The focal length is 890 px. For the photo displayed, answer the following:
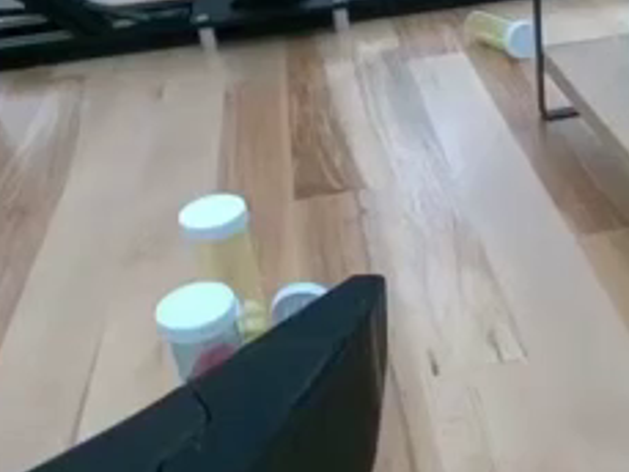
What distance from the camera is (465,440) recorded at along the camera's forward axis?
32.2cm

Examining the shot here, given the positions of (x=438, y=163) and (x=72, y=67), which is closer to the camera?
(x=438, y=163)

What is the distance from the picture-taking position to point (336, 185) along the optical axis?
0.50m

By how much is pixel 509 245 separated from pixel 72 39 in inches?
18.02

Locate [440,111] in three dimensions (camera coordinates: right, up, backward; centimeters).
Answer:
(8.3, 8.1, -56.5)

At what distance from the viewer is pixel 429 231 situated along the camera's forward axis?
44.5 cm

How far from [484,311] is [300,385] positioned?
0.32 metres

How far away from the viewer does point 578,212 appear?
0.43 m

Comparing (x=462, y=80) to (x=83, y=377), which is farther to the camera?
(x=462, y=80)

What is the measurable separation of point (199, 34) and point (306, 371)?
2.282 feet

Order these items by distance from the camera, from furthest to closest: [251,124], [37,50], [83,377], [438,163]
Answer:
[37,50] > [251,124] > [438,163] > [83,377]

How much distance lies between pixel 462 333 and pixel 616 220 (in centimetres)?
11.2

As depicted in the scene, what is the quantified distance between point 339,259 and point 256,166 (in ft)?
0.41

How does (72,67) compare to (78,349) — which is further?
(72,67)

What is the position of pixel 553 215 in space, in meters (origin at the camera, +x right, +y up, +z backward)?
(0.121, 0.010, -0.437)

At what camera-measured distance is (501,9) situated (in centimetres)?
72.0

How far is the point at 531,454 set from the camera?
308mm

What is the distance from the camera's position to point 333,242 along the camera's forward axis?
45.4 cm

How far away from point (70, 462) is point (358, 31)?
2.250 ft

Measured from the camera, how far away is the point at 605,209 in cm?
43.3

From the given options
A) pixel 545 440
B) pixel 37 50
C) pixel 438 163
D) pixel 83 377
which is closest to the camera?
pixel 545 440

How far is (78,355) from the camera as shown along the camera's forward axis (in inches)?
16.12

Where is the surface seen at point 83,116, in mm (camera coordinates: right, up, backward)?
(-154, 84, -650)
